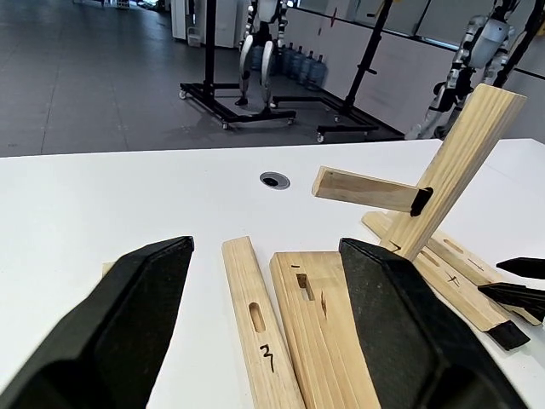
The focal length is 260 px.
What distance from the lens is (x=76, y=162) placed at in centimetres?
40.5

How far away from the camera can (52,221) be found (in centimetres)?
31.3

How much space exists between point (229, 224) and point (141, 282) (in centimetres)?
30.7

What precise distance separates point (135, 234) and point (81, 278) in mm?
76

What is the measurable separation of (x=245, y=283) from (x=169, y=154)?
1.045ft

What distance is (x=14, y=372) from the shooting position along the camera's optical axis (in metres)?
0.198

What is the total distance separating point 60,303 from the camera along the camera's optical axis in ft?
0.805

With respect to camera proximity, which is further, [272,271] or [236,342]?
[272,271]

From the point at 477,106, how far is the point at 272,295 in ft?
0.846

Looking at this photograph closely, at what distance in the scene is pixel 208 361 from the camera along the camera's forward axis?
0.767 ft

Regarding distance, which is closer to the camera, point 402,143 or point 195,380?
point 195,380

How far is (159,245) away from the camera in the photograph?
0.266ft

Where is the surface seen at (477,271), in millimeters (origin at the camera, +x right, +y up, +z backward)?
(281, -66, -355)

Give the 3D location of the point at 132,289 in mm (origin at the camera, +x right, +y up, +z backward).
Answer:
(-34, -16, -63)

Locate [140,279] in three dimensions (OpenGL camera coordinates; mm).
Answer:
(-34, -14, -66)

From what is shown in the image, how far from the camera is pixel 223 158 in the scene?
502 mm

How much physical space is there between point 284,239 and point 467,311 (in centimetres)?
24.2

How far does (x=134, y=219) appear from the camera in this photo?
344mm

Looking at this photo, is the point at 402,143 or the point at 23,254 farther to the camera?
the point at 402,143

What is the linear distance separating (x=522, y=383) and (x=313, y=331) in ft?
0.762

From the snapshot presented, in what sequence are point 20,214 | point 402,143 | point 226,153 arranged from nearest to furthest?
point 20,214 → point 226,153 → point 402,143

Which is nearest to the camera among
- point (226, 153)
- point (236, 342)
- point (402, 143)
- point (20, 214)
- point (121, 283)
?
point (121, 283)

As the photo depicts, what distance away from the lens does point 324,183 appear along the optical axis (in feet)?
0.662
